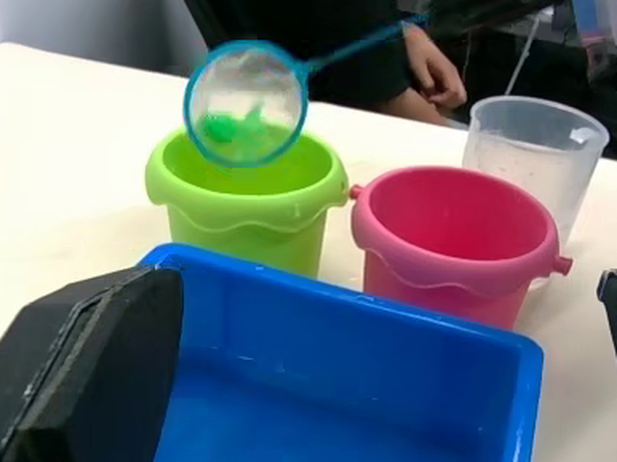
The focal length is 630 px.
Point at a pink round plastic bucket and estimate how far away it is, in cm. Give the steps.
Pixel: (457, 242)
Endpoints: (352, 213), (568, 271)
Size in pixels = sqrt((568 - 352)^2 + (271 - 213)^2) = 224 px
True size: about 12.2 cm
Distance = focal length * true size / size in pixels = 630 * 12.2 / 224 = 34.3 cm
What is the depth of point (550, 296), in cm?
43.3
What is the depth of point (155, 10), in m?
1.024
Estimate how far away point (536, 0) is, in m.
0.284
